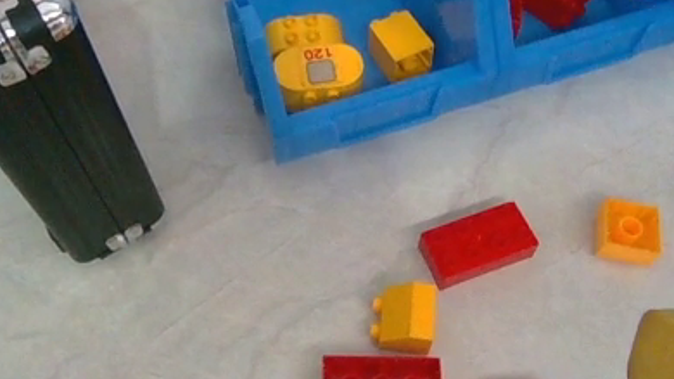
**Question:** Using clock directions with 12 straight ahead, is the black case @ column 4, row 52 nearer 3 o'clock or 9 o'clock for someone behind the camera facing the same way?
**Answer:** 9 o'clock

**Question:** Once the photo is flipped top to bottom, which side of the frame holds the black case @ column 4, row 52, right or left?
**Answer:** left

